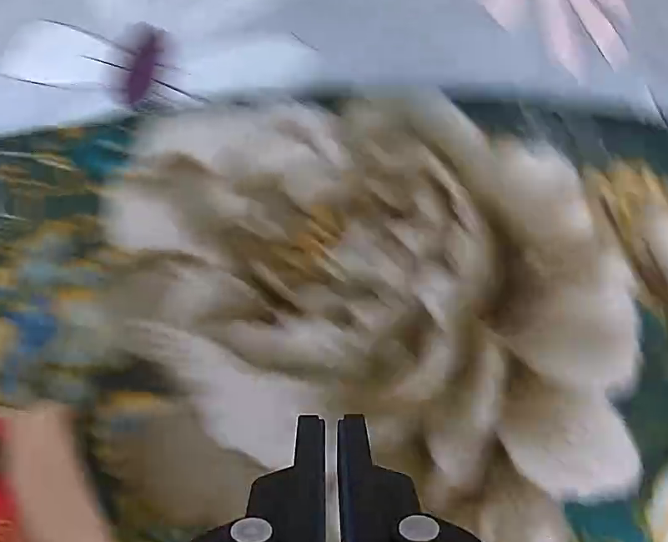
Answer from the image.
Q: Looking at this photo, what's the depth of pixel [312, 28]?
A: 9.4 in
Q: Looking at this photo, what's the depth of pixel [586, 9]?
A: 10.3 in
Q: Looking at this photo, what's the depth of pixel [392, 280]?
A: 8.9 in
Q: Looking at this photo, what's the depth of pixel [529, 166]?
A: 10.0 in
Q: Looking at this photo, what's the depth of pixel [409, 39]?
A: 9.8 in
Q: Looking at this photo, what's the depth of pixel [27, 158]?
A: 9.2 in
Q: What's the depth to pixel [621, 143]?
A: 10.6 in
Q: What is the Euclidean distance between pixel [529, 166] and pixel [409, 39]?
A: 3.6 in
